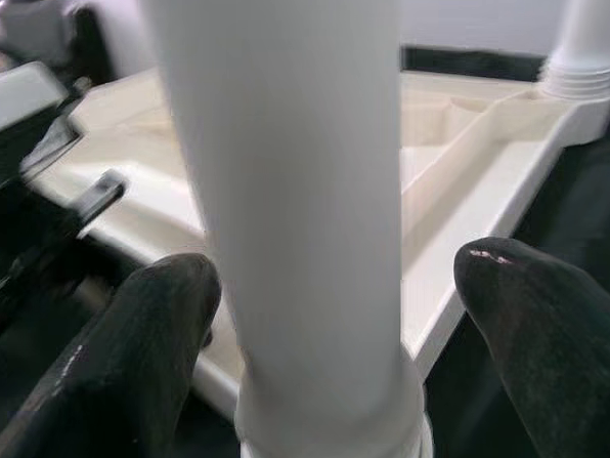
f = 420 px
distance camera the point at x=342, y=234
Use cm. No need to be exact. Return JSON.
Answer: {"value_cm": 7}
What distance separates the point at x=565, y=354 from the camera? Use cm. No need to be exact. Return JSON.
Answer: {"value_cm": 6}
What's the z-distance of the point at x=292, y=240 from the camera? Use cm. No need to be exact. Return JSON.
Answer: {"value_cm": 7}
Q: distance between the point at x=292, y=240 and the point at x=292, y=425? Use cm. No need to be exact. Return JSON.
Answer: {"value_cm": 4}
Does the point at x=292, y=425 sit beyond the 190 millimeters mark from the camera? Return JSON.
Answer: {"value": false}
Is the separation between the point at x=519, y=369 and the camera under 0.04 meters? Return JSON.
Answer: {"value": false}
